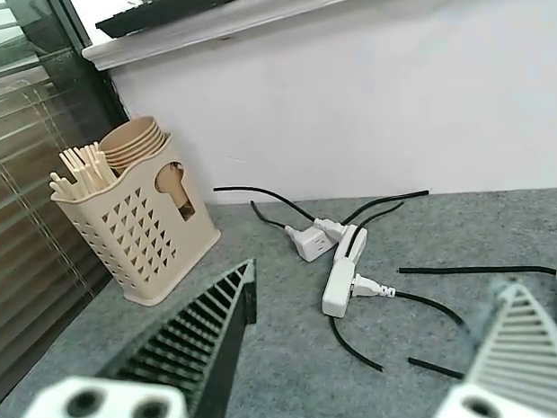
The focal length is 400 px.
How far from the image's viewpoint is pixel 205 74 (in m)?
0.501

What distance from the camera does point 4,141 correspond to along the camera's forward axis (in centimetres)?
45.9

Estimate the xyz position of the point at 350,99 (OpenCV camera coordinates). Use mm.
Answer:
(81, -123, 457)

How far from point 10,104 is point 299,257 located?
375 mm

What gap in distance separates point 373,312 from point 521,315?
0.289m

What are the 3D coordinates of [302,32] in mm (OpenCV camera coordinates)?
(25, -186, 430)

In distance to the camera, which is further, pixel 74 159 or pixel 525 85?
pixel 74 159

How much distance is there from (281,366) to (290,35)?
1.089ft

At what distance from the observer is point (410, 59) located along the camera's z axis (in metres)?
0.410

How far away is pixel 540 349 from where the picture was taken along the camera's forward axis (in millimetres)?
83

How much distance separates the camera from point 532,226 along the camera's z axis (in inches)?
15.76

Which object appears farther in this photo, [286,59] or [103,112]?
[103,112]

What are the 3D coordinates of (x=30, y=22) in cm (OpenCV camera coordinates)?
(-28.8, -21.7, 46.9)

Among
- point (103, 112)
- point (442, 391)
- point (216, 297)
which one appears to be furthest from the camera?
point (103, 112)

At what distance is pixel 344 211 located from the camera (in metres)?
0.519

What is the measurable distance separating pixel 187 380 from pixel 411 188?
1.505 ft

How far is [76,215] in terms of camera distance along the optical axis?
415 mm

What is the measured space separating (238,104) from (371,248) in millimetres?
241

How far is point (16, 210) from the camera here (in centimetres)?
47.5

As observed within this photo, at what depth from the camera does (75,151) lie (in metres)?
0.444

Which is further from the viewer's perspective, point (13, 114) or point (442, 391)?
point (13, 114)

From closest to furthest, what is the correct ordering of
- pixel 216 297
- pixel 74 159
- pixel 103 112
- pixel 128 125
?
pixel 216 297
pixel 74 159
pixel 128 125
pixel 103 112

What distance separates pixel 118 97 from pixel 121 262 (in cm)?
25.0
